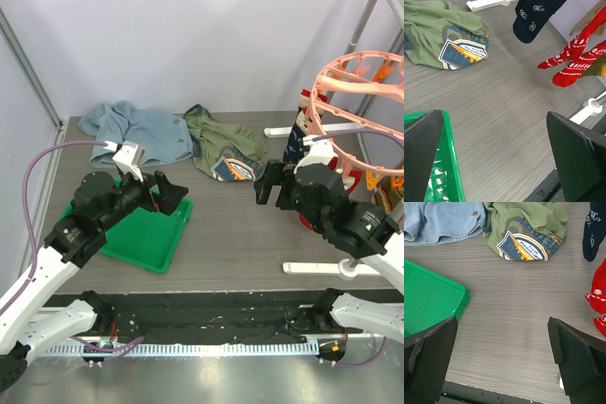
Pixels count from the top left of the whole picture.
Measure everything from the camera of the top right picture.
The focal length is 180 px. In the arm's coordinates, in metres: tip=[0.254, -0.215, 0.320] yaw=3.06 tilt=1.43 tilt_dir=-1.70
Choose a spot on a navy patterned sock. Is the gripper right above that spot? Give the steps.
Navy patterned sock: at (537, 6)
Where the gripper would land: (454, 163)
Gap right in the image ≈ 0.141 m
Gap up in the image ≈ 0.350 m
Image right, in the arm's axes = (cos(yaw), sin(yaw)) = (cos(3.06), sin(3.06)) = (-0.997, 0.082)
Image up, in the arm's axes = (-sin(yaw), cos(yaw)) = (-0.082, -0.997)
Move = gap right × image right + gap up × image up = 0.141 × (-0.997, 0.082) + 0.350 × (-0.082, -0.997) = (-0.169, -0.337) m
Goal = tip + move = (0.254, -0.215) + (-0.169, -0.337) = (0.085, -0.552) m
Distance to move = √((-0.169)² + (-0.337)²) = 0.377 m
Lined up (within 0.02 m)? 0.377 ≥ 0.02, so no
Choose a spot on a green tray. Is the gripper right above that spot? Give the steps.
Green tray: at (449, 165)
Where the gripper would land: (454, 163)
Gap right in the image ≈ -0.007 m
Gap up in the image ≈ -0.001 m
Image right, in the arm's axes = (cos(yaw), sin(yaw)) = (cos(3.06), sin(3.06)) = (-0.997, 0.082)
Image up, in the arm's axes = (-sin(yaw), cos(yaw)) = (-0.082, -0.997)
Move = gap right × image right + gap up × image up = -0.007 × (-0.997, 0.082) + (-0.001) × (-0.082, -0.997) = (0.007, 0.000) m
Goal = tip + move = (0.254, -0.215) + (0.007, 0.000) = (0.261, -0.215) m
Distance to move = √(0.007² + 0.000²) = 0.007 m
Lined up (within 0.02 m)? 0.007 < 0.02, so yes
